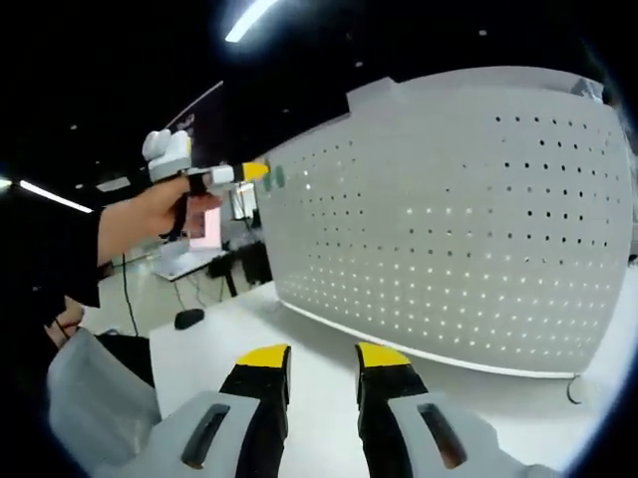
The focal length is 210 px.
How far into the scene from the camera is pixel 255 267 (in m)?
2.771

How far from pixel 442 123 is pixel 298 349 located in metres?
0.416

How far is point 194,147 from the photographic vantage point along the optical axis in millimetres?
624

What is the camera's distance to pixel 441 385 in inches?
8.25

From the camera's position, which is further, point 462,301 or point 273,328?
point 273,328

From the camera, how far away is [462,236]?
20.7cm

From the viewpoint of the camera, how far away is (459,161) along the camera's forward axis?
0.185 metres

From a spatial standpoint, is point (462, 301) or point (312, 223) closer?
point (462, 301)

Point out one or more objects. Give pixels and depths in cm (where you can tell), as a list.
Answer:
- white table (209, 349): 36.3 cm
- clear plastic bag (90, 398)

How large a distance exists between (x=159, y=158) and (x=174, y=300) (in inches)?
102.61

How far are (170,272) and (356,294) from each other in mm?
682

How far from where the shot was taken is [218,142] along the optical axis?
580 millimetres

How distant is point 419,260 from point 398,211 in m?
0.069

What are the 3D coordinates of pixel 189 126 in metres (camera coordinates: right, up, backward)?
(-0.523, 0.471, -0.615)

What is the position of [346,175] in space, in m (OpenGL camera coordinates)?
(0.036, 0.104, -0.299)

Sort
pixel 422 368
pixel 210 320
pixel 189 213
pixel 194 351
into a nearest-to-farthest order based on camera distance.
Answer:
pixel 422 368
pixel 189 213
pixel 194 351
pixel 210 320

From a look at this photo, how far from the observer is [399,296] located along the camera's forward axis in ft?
0.951

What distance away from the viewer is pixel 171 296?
2104mm
